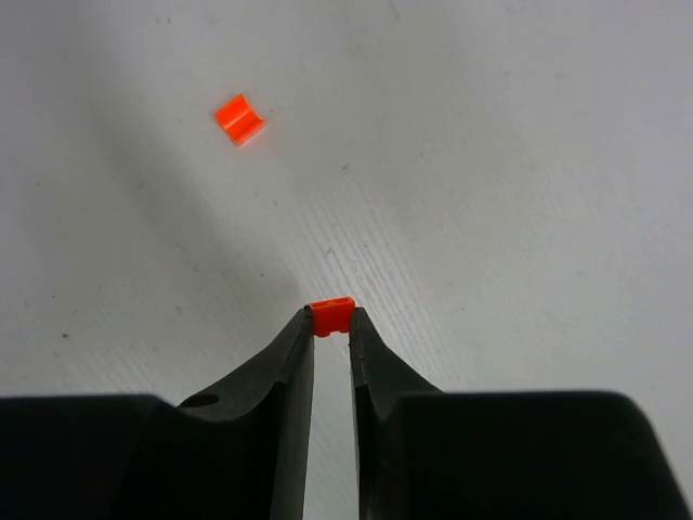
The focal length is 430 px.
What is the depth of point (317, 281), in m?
0.208
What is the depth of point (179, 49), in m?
0.187
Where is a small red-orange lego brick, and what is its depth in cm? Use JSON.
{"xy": [332, 312], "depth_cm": 15.6}
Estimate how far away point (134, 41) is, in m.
0.183
